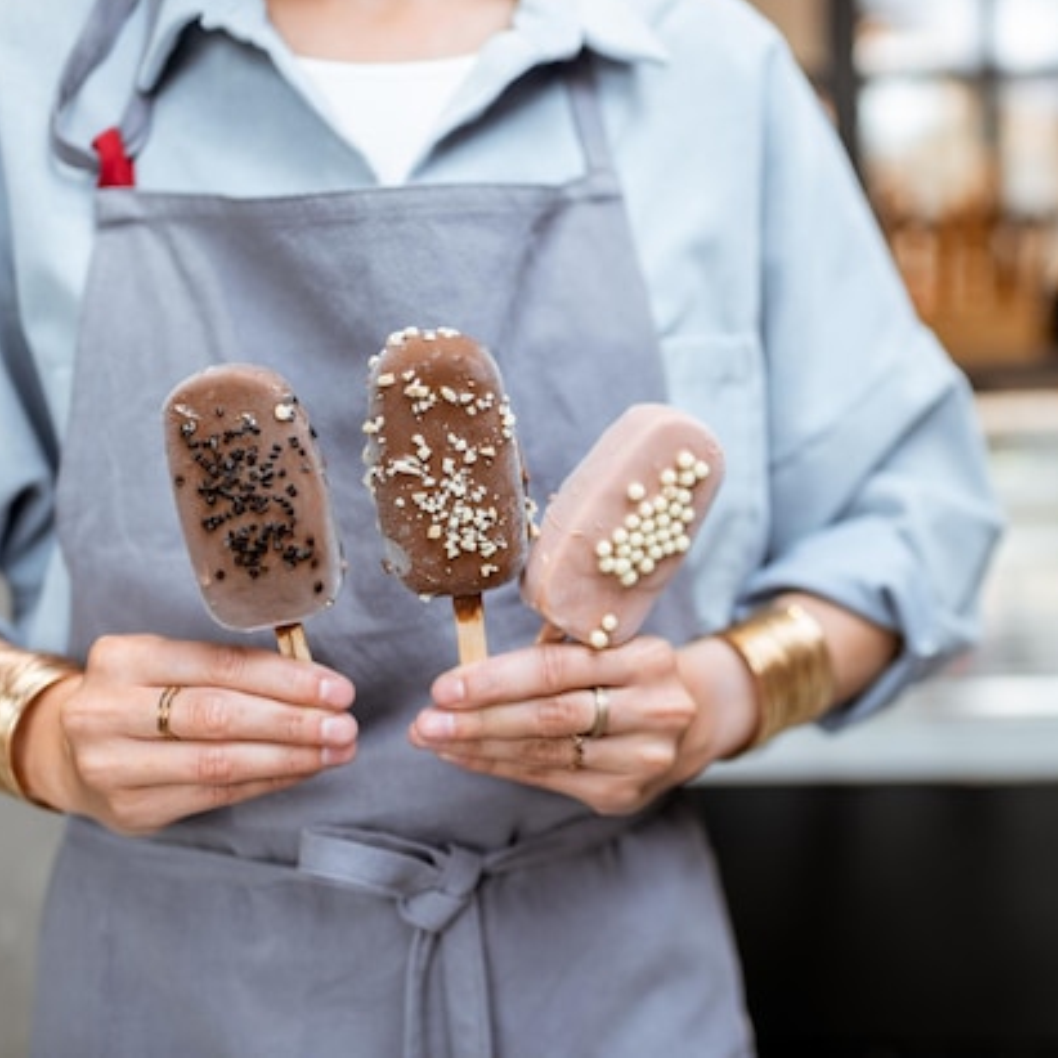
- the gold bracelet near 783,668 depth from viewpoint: 52 in
